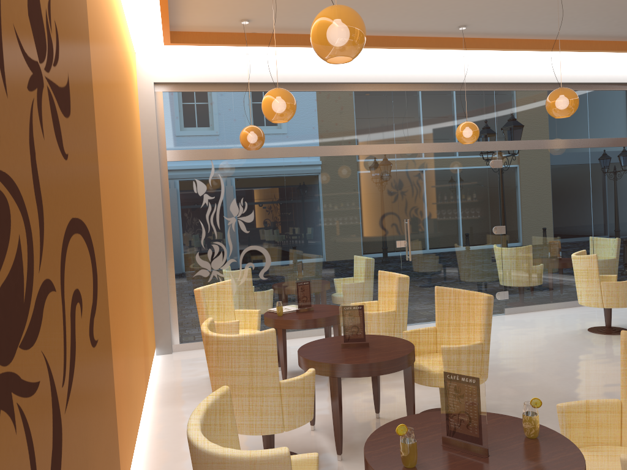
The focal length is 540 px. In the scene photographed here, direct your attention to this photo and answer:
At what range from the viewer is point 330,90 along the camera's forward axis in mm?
7551

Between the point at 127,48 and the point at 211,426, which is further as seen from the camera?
the point at 127,48

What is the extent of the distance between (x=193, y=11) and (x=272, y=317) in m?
3.45

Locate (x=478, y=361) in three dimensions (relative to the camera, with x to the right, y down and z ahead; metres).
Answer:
(1.22, 0.94, 4.02)

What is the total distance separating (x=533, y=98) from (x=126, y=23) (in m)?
5.93

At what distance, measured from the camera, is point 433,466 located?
2125 millimetres

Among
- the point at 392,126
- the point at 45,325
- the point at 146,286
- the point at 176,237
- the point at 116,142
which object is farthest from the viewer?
the point at 392,126

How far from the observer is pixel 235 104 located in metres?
7.26

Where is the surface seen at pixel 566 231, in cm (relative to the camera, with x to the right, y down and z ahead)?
(397, -5, 851)

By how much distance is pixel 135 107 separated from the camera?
618cm

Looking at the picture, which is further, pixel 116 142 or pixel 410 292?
pixel 410 292

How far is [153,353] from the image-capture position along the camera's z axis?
6.48 m

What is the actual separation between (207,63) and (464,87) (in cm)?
373

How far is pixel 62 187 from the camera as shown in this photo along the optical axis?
2057mm

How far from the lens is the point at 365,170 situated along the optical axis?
25.3 ft

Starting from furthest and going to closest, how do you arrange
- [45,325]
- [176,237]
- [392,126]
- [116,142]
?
[392,126] > [176,237] > [116,142] > [45,325]

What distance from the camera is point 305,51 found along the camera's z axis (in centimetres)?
723

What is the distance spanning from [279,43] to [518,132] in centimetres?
393

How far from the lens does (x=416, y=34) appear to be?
720cm

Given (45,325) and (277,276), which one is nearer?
(45,325)

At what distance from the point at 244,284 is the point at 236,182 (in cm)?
137

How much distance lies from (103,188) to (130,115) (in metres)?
2.58

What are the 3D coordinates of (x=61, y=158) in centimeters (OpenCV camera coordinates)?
(-96, -29, 207)
